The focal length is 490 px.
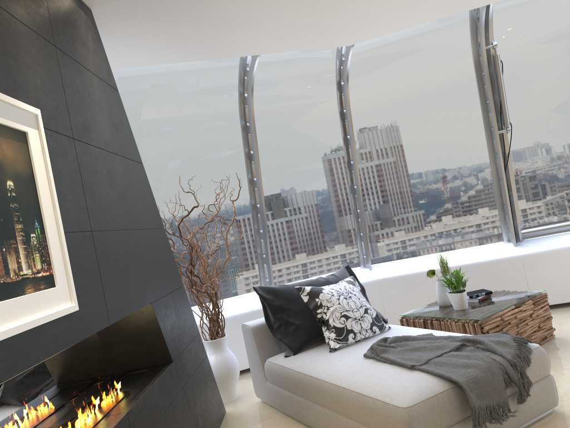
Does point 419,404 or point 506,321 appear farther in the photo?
point 506,321

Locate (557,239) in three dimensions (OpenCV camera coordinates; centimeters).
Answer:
(296, 28, 536)

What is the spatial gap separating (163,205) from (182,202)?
0.68ft

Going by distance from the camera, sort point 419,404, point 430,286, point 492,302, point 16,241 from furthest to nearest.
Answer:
point 430,286 > point 492,302 > point 419,404 > point 16,241

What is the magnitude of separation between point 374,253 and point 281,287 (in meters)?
2.34

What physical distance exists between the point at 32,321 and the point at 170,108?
3711 mm

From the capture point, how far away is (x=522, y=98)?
530cm

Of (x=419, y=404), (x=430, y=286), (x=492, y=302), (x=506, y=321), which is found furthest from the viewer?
(x=430, y=286)

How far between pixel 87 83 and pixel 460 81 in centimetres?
413

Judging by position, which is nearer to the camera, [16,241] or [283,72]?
[16,241]

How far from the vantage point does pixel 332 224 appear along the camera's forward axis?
5.96 m

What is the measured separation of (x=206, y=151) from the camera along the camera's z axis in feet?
17.3

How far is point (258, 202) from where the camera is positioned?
5.50 m

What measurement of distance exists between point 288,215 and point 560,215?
310 centimetres

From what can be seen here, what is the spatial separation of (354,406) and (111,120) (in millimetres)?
2170

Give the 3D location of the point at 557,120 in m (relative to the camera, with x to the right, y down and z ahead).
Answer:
(2.93, -1.00, 5.30)

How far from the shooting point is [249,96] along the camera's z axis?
5.01 metres

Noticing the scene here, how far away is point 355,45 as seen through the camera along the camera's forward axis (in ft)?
17.1

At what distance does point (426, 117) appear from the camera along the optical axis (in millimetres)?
5547

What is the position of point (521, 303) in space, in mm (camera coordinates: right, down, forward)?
(1983, 748, 4133)

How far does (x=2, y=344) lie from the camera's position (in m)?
1.47

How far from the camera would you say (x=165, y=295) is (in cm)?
317

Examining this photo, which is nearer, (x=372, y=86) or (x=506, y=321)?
(x=506, y=321)
